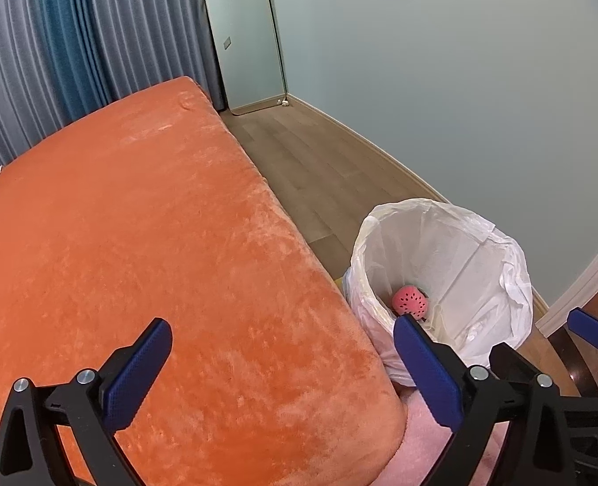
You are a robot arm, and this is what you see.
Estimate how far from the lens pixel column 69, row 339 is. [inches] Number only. 10.6
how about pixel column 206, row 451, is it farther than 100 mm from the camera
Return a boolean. true
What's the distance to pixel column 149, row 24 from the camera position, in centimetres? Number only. 121.1
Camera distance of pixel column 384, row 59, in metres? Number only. 1.005
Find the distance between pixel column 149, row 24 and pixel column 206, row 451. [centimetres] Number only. 219.7
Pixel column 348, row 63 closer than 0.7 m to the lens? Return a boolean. false
